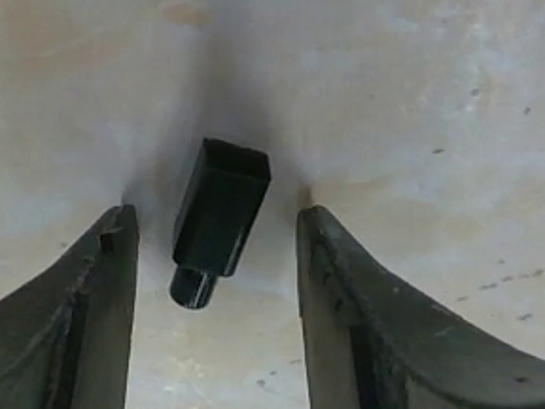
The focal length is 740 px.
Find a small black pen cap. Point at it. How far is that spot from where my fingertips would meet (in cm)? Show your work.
Where the fingertips would meet: at (218, 227), depth ≈ 14.9 cm
Small black pen cap: at (222, 205), depth ≈ 14.2 cm
Forward = object depth − fingertip depth = 14.2 − 14.9 = -0.7 cm
Right of the fingertips ≈ 0.1 cm
Down from the fingertips ≈ -0.5 cm
Distance = √(forward² + right² + down²) = √((-0.7)² + 0.1² + (-0.5)²) = 0.9 cm
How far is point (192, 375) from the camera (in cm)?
17.1
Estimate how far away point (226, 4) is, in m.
0.132
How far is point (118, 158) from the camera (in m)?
0.145
